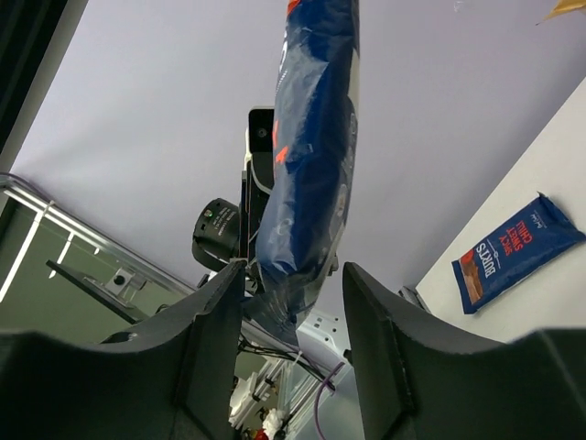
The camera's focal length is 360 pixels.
Query: How far does the surface at <529, 203> lie from the point of view of this shot?
Result: about 0.612 m
Query: Estimate the distance that separates the surface at <377, 188> and the surface at <514, 188>.
Result: about 0.263 m
Query: Say whether the surface at <164, 236> sits closer to the lens than the surface at <514, 188> does. Reply YES or NO.
Result: NO
Query: how far away is the surface at <377, 188> from the camera in this shot
Result: about 0.793 m
Query: Is it the surface at <332, 230> or the surface at <118, 69> that's closer to the camera?
Result: the surface at <332, 230>
Query: Quick sanity check: the surface at <215, 282> more than 0.05 m out from the camera? Reply YES or NO.
Result: YES
